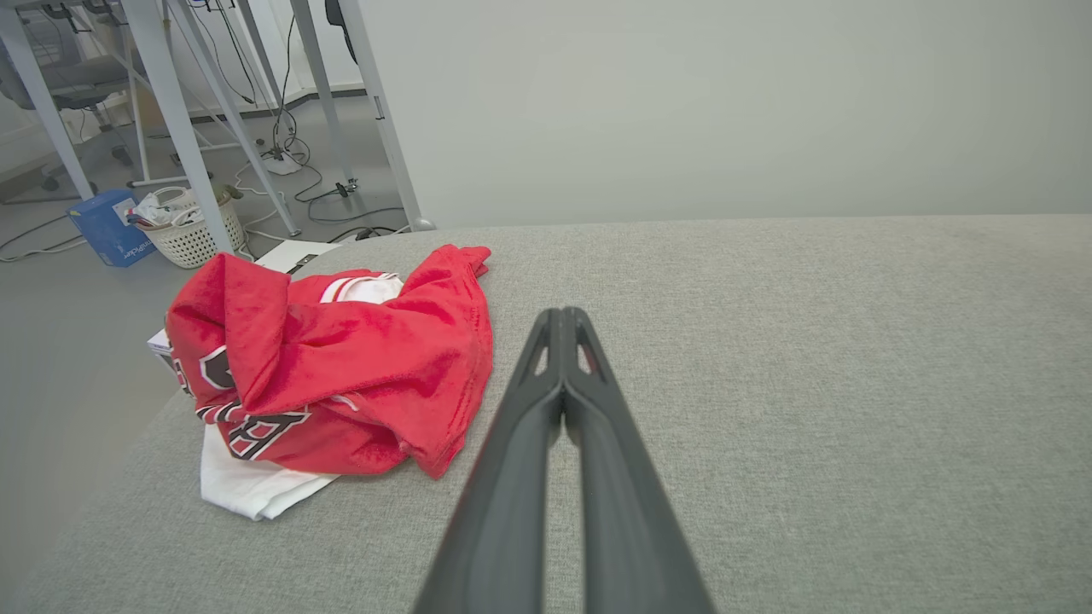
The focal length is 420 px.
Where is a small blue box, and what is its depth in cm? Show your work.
Position in the image: (115, 237)
Endpoints: (96, 195), (129, 265)
Span in pixels = √((129 − 96)² + (265 − 195)²) = 77 px
Actual span ≈ 22.5 cm
Distance = focal length × actual span ÷ span in pixels = 420 × 22.5 ÷ 77 = 122.7 cm
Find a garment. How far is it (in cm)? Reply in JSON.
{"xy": [335, 385], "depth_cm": 21.5}
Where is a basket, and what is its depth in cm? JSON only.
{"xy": [183, 241], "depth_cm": 114.1}
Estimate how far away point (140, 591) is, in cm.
20.0
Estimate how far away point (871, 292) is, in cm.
31.7
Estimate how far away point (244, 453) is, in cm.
23.5
